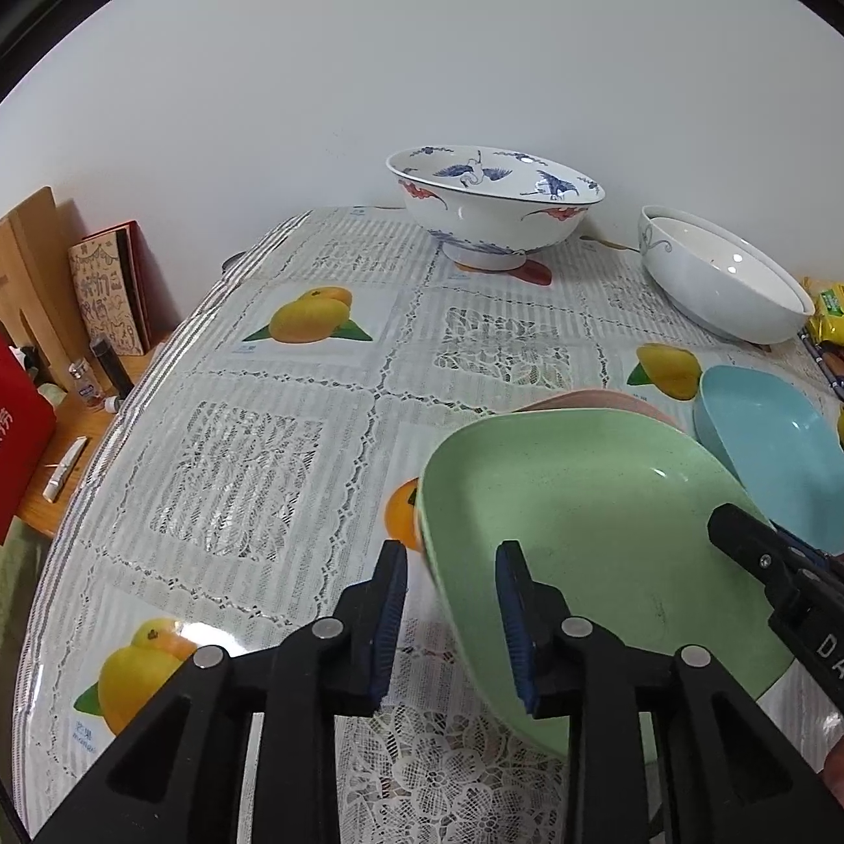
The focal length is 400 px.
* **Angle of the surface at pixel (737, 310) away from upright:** 22 deg
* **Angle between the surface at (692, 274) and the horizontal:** 75 deg
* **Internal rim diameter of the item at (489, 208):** 16.7 centimetres
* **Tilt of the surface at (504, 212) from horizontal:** 69 deg
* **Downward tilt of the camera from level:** 50 deg
